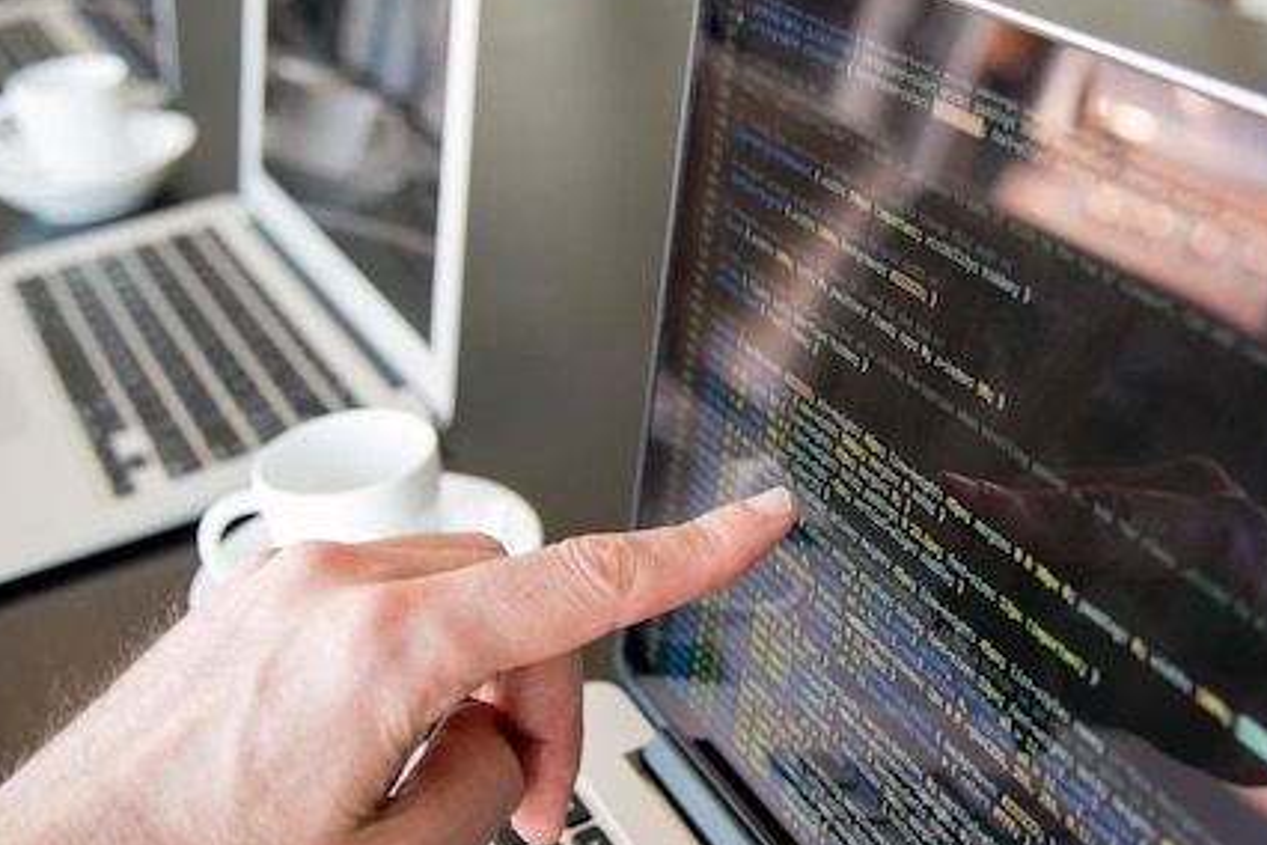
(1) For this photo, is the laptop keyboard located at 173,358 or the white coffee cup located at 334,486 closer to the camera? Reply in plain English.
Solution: For the laptop keyboard located at 173,358 versus the white coffee cup located at 334,486, closer to the camera is the white coffee cup.
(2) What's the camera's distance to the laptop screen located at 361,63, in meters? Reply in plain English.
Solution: The laptop screen located at 361,63 sits 0.824 m from the camera.
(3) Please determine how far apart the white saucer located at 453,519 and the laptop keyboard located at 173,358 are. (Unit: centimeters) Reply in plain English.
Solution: Between the white saucer located at 453,519 and the laptop keyboard located at 173,358, the distance is 20.3 cm.
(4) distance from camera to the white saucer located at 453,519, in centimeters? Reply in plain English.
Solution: The camera sees the white saucer located at 453,519 at a depth of 72.3 cm.
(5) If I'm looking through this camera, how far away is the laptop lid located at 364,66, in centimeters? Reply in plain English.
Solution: The laptop lid located at 364,66 appears at a camera distance of 82.1 cm.
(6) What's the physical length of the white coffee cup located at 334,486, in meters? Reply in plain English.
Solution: Measured along its longest side, the white coffee cup located at 334,486 is about 0.086 m.
